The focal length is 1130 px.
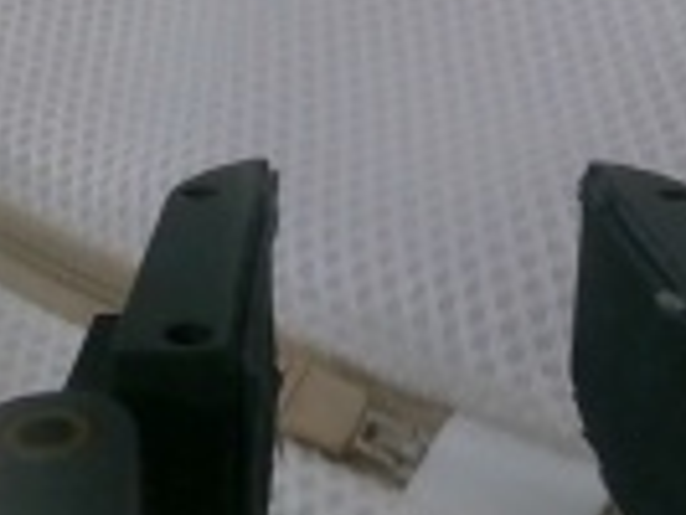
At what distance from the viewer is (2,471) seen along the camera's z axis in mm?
65

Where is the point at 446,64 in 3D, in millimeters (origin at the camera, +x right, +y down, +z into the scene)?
(18, -34, 194)

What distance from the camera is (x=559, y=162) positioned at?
6.99 inches

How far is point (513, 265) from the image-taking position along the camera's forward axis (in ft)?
0.556

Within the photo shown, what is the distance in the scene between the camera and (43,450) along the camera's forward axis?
0.067 metres

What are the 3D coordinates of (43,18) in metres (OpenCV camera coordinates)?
(-0.060, -0.048, 0.222)

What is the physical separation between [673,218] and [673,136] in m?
0.091

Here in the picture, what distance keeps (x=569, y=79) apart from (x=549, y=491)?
0.249 ft

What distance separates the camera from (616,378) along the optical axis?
8.9 centimetres

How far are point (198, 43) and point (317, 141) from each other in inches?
1.44

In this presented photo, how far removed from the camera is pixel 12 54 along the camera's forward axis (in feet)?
0.714

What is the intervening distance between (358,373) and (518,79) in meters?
0.059

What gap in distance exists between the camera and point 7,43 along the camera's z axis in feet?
0.719

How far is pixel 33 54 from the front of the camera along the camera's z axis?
0.217m

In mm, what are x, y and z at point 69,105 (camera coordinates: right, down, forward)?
(-51, -28, 206)

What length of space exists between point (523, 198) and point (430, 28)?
0.042 metres

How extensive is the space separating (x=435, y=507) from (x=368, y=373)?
2.6 cm

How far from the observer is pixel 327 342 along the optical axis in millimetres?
168
